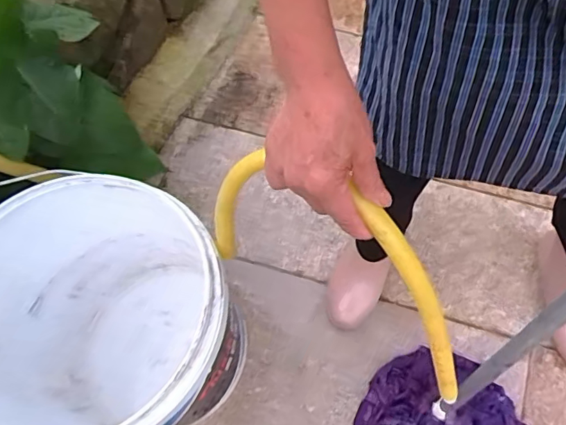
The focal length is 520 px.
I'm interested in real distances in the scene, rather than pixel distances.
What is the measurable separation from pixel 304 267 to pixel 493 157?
1.486 ft

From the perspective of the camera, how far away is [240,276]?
0.918 meters

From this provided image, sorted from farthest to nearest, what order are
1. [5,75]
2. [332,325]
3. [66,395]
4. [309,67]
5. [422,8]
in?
1. [332,325]
2. [66,395]
3. [5,75]
4. [422,8]
5. [309,67]

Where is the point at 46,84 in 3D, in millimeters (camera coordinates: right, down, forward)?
(-299, -164, 692)

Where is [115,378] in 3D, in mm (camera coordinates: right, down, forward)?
(-262, 264, 862)

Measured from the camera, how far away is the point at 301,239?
37.53 inches

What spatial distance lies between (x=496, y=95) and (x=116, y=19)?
0.714 m

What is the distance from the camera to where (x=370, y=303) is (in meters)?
0.863

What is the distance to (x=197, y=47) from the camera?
1.084 meters

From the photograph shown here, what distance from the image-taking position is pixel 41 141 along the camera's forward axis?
690mm

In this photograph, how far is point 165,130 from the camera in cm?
105.7

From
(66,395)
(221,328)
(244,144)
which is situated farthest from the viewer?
(244,144)

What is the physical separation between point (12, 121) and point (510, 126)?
606 millimetres

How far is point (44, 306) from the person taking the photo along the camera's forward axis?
2.563ft

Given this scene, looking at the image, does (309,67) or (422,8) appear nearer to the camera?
(309,67)

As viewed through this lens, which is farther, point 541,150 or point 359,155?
point 541,150

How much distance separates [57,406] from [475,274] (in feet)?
2.220

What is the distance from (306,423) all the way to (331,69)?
25.72 inches

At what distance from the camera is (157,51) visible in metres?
1.059

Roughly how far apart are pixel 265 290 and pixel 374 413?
0.907ft

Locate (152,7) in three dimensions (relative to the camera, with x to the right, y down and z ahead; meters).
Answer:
(-0.244, -0.390, 1.008)

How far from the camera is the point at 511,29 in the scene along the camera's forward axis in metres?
0.437

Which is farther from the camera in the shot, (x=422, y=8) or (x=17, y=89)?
(x=17, y=89)
